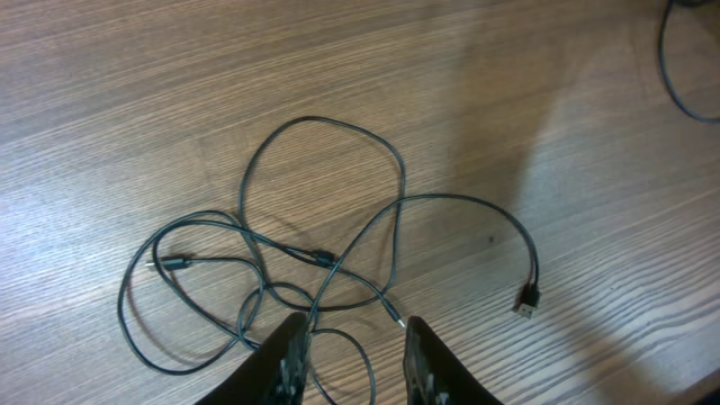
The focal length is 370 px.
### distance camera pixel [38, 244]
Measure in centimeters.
27.5 cm

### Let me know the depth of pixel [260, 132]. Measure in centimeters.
31.5 cm

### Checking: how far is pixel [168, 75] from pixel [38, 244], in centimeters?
16.3 cm

